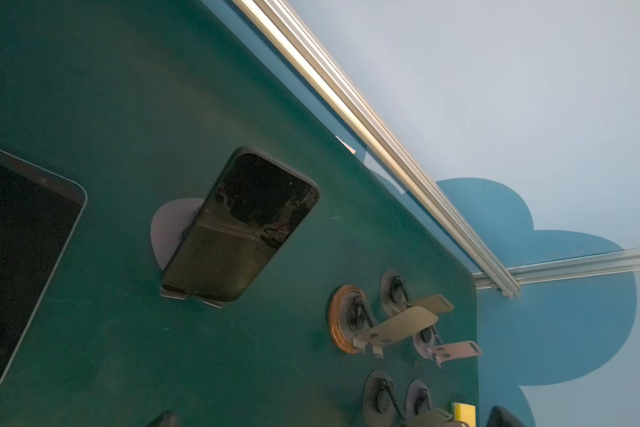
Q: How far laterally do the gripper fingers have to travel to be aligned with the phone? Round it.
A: 3 inches to the left
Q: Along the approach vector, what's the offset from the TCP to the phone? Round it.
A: 6 inches
